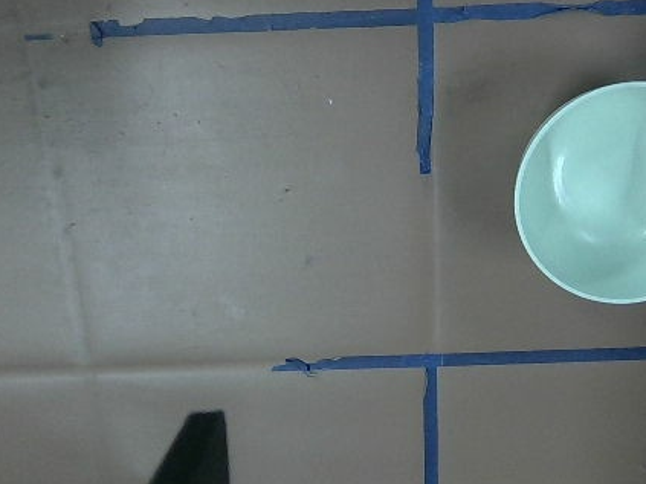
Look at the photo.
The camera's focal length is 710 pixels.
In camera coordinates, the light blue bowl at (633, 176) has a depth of 45.8 centimetres.
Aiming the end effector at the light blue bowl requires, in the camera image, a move up.
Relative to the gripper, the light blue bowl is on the right.
